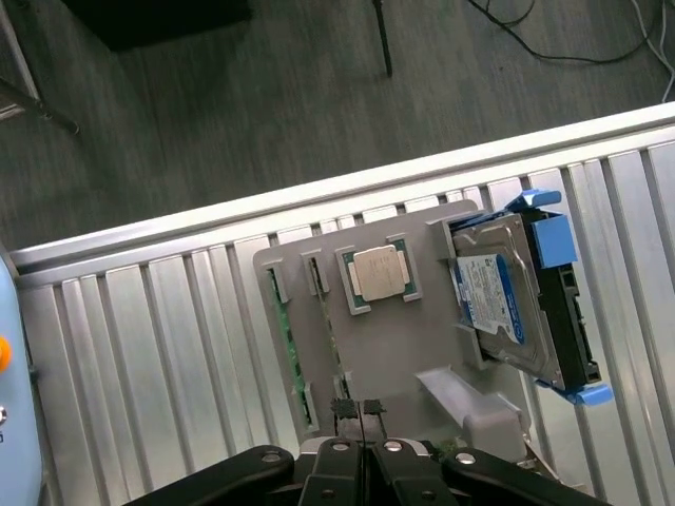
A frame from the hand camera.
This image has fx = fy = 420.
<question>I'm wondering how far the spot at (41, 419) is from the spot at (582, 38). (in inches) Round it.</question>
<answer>About 64 inches, straight-line.</answer>
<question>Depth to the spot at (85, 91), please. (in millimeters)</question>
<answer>It's roughly 1214 millimeters from the lens.</answer>
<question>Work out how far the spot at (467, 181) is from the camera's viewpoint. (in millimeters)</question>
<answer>The spot at (467, 181) sits about 386 millimeters away.</answer>
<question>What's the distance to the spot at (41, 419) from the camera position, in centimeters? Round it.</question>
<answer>I'd say 37 centimeters.</answer>
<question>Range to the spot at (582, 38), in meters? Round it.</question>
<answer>1.30 meters.</answer>
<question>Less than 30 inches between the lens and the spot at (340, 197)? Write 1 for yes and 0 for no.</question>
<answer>1</answer>
